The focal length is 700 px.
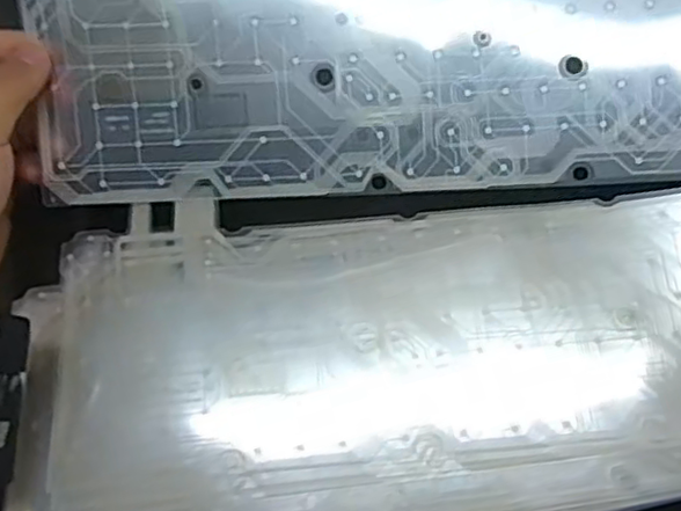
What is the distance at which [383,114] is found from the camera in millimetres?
358

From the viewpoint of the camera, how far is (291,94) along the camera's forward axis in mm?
362

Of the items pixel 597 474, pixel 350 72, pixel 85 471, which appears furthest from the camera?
pixel 350 72

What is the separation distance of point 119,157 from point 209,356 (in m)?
0.114

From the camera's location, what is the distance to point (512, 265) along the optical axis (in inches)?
13.27

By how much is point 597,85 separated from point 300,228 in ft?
0.543

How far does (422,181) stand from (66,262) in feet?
0.595

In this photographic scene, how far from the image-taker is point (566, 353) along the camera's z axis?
0.317 m

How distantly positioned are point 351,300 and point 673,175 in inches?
6.72

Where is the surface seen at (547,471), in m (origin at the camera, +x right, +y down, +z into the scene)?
(0.093, 0.096, 0.298)

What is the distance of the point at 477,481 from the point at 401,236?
0.124 m

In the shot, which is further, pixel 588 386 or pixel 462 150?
pixel 462 150

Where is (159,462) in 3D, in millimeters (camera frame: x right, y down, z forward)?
(-79, 93, 319)

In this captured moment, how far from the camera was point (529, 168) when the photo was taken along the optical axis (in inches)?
13.58

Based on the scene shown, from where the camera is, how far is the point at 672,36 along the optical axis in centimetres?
33.1

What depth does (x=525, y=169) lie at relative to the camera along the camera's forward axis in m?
0.346

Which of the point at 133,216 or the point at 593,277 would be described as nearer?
the point at 593,277

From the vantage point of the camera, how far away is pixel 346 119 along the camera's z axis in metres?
0.360

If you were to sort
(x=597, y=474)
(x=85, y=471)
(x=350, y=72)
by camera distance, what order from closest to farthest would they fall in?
(x=597, y=474), (x=85, y=471), (x=350, y=72)

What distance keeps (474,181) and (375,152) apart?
0.053 m

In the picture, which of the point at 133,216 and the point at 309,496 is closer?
the point at 309,496

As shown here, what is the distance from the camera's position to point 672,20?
0.329 m

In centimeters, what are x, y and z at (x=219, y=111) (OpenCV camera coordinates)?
(-5.9, -7.2, 36.7)
